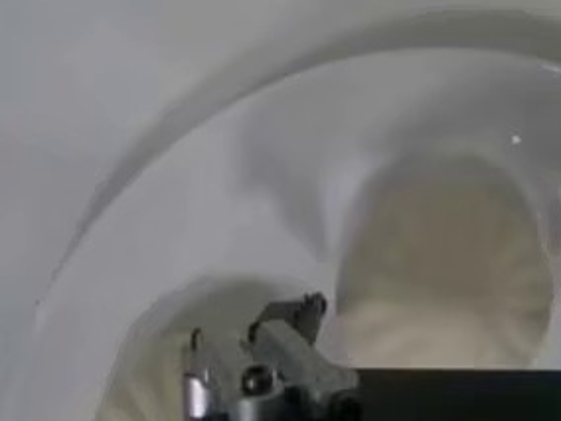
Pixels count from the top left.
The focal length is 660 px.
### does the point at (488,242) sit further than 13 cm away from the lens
Yep.

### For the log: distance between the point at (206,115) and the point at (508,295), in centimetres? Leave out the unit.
14.0

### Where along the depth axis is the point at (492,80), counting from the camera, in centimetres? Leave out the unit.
23.0

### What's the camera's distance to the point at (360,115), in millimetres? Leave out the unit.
241

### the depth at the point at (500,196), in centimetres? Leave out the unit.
23.9

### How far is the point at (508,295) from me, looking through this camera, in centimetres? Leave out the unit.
25.0

